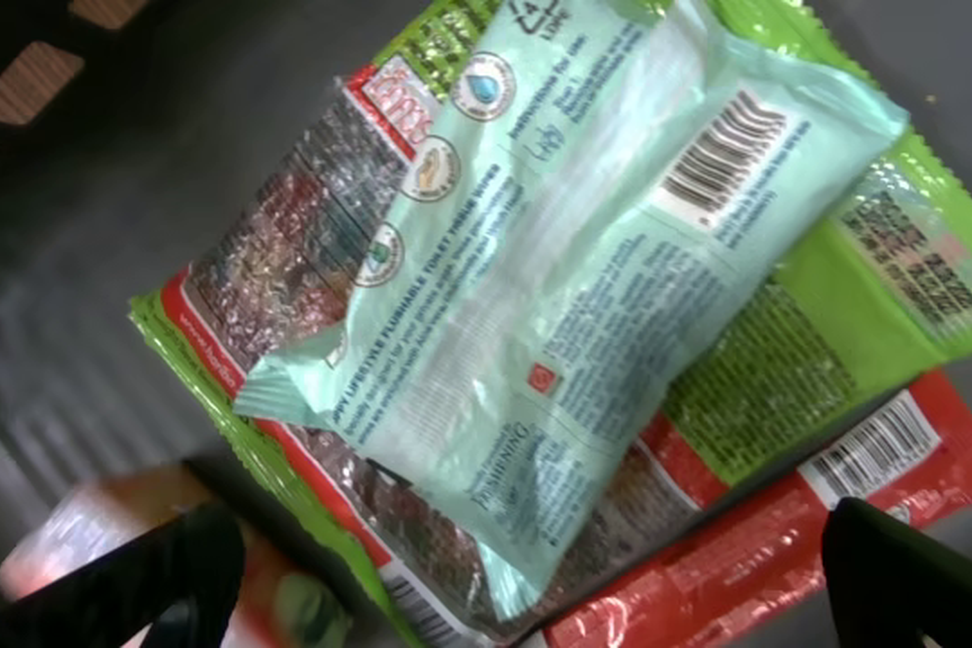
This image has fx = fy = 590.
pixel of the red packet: (778,544)
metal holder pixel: Not in frame.
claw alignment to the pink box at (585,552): Pink box not visible.
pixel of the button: Not visible.
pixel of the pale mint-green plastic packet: (571,308)
